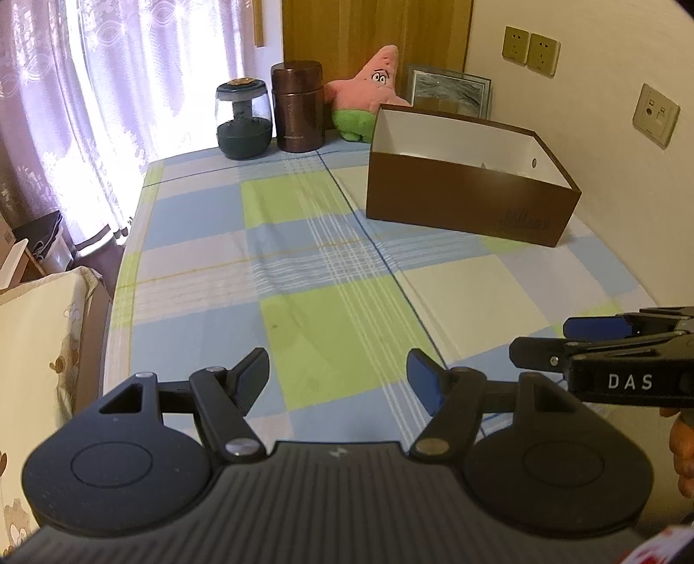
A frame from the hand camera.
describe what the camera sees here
A black gripper is in front of a table with a blue, green and white checked cloth, which holds an open brown box, a pink plush toy, a brown canister, a dark container with a clear upper part and a silver frame, with a bright curtained window on the left.

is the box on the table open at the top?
Yes, its top is open and you can see the white inside.

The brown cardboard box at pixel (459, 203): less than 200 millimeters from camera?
no

